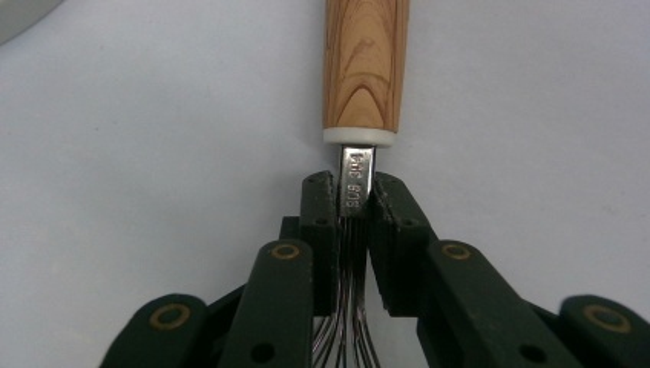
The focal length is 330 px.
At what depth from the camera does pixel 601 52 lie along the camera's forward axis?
10.5 centimetres

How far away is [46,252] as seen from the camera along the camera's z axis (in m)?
0.108

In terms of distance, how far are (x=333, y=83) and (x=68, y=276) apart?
0.106 metres

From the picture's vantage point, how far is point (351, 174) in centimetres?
8.2

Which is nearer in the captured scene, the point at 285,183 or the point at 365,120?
the point at 365,120

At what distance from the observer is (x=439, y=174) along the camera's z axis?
0.355 ft

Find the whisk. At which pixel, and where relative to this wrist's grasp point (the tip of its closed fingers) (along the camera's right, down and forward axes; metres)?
[364, 69], offset (0.000, -0.032, -0.037)

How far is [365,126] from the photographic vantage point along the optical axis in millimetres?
77

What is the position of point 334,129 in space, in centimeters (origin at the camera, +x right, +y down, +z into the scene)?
(0.2, -1.3, 7.8)

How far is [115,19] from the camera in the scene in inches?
4.00

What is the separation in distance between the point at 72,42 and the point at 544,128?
0.497ft

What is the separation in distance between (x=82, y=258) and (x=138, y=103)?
0.177 feet

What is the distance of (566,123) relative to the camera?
10.7cm

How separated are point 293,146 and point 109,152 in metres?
0.059

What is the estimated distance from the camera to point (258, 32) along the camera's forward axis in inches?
4.05

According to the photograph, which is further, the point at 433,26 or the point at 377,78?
the point at 433,26

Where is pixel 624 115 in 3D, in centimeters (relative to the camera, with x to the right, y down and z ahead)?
(9.7, -2.2, 10.7)

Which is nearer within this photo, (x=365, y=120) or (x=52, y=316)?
(x=365, y=120)
